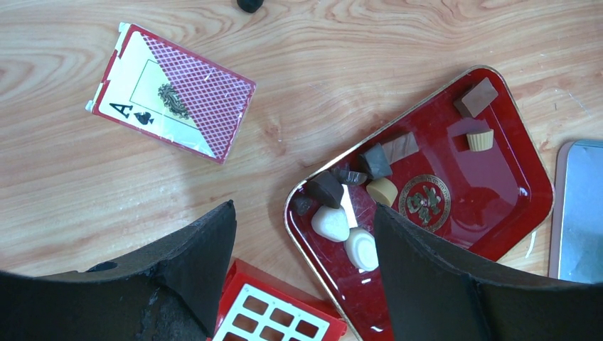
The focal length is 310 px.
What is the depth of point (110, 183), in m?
0.219
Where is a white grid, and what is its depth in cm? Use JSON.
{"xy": [275, 303], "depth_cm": 21.9}
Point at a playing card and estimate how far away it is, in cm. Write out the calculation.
Location: (168, 94)
Edges: (154, 137), (190, 51)
Size in the image = √((190 - 154)² + (137 - 51)²) = 93 px
True size ≈ 6.4 cm
Distance from the camera = focal length · true size / size in the image = 310 · 6.4 / 93 = 21.3 cm
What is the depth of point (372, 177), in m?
0.247
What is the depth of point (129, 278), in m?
0.061
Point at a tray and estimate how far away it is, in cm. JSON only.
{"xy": [491, 185], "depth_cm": 30.1}
